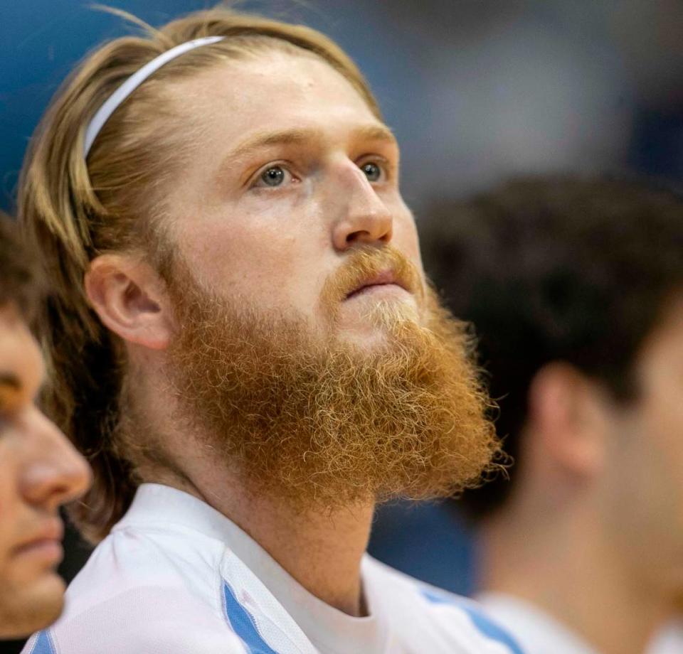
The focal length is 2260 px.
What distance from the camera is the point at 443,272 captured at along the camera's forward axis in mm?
6168

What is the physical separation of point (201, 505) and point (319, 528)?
267 mm

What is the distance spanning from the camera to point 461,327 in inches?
213

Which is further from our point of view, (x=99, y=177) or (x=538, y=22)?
(x=538, y=22)

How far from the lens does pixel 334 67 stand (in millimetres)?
5223

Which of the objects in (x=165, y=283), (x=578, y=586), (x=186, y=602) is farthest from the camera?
(x=578, y=586)

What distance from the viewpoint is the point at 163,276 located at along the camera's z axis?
4.60m

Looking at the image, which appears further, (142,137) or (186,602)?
(142,137)

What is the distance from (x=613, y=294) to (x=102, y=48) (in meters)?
1.51

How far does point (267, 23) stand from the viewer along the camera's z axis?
530cm

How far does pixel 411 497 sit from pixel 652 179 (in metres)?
4.91

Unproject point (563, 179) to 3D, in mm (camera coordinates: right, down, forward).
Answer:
(654, -434, 6648)

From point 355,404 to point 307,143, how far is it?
23.8 inches

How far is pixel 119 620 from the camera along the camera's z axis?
377 centimetres

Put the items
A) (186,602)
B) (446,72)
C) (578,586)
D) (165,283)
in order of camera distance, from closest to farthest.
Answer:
(186,602) < (165,283) < (578,586) < (446,72)

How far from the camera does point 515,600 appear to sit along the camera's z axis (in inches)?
228

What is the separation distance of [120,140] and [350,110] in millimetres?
494

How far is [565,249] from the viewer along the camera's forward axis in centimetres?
601

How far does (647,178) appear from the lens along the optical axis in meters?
8.98

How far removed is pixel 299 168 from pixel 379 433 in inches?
25.2

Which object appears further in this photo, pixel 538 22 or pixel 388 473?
pixel 538 22

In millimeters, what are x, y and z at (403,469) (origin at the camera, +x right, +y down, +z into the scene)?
(120, 276, 4371)

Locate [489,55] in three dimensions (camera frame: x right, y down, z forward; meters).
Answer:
(0.67, -1.23, 10.28)
